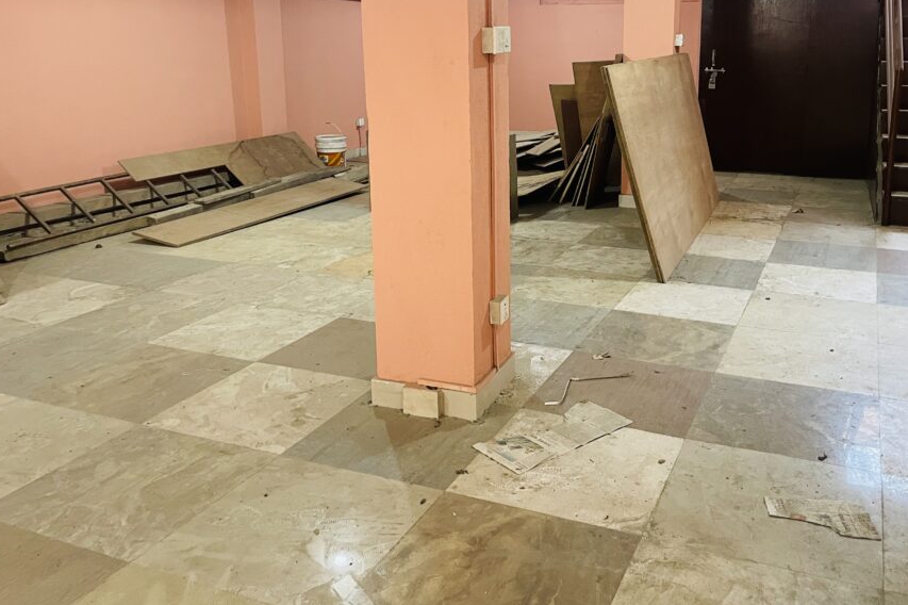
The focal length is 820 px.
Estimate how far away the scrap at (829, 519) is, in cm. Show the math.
Edge pixels: (764, 502), (877, 526)
Physical span ~ 32.9 cm
Span in the image = sqrt((877 - 764)**2 + (526 - 502)**2) = 116 px
Depth = focal length * physical span / span in the image = 820 * 32.9 / 116 = 232.6 cm
